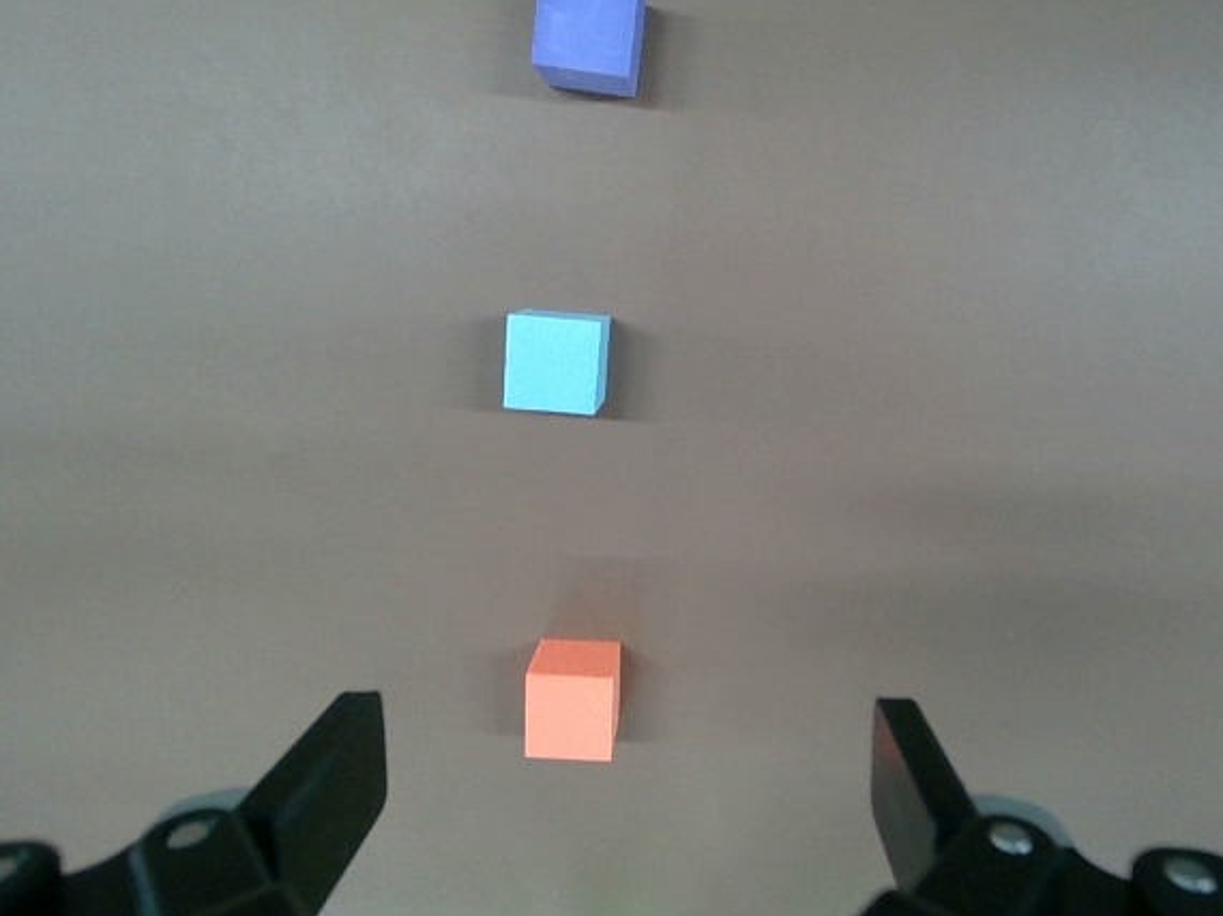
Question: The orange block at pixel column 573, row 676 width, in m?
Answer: Roughly 0.064 metres

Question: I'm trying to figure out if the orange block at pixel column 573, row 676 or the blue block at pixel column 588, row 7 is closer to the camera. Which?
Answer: The blue block

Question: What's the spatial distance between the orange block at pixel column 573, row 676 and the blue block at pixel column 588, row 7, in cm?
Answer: Roughly 43.1 centimetres

